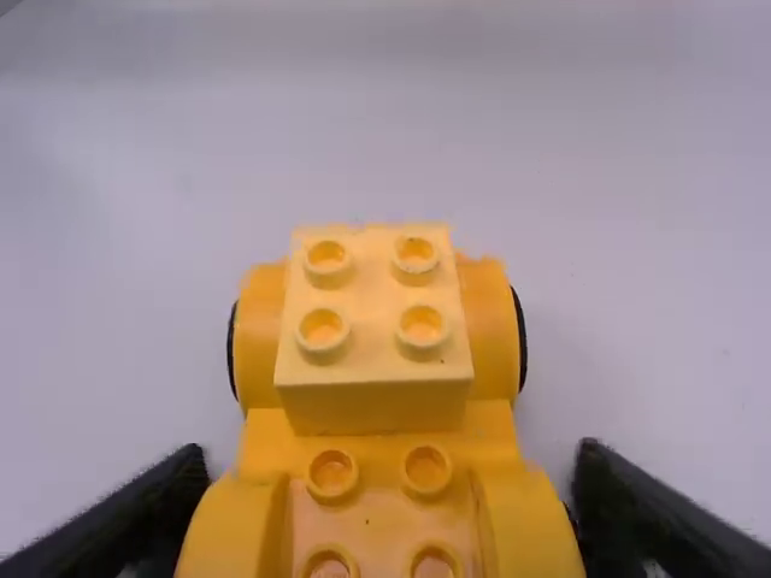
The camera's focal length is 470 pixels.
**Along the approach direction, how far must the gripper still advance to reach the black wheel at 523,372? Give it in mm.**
9 mm

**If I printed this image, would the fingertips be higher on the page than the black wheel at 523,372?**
No

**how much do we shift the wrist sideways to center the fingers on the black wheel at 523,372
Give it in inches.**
Right 1.1 in

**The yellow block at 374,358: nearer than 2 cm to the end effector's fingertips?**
No

